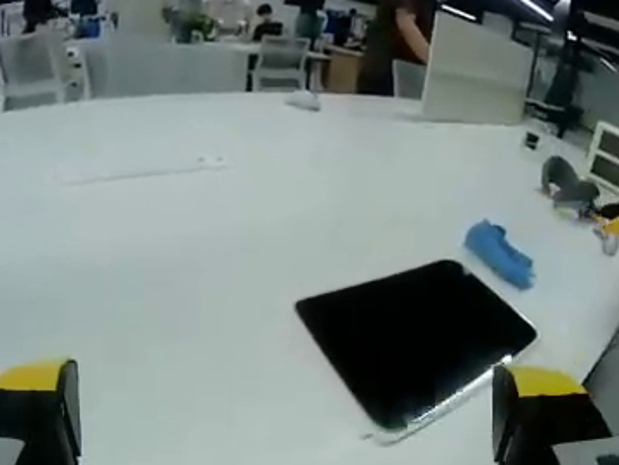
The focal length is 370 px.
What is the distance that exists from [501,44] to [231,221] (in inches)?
51.78

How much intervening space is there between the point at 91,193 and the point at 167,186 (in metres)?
0.137

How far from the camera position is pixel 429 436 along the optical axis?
0.251 m

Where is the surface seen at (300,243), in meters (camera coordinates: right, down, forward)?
(-0.011, 0.015, 0.487)

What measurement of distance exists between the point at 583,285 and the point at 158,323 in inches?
23.82

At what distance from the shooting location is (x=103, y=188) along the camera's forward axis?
561 mm

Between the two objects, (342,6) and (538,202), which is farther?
(342,6)

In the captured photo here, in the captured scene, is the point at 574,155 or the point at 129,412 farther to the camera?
the point at 574,155

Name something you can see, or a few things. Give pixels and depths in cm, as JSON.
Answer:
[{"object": "white tabletop", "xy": [148, 261], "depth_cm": 40.4}]

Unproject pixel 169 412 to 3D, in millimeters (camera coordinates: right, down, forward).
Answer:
(-105, 139, 243)

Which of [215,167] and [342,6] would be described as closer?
[215,167]

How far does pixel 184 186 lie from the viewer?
604 millimetres

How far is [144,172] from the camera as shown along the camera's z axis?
0.622 metres

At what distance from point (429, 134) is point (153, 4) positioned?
1925mm

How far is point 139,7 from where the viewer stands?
1815 millimetres

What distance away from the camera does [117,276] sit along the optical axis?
1.215 feet

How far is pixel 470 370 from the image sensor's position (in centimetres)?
30.9

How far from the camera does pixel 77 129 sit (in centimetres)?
79.6
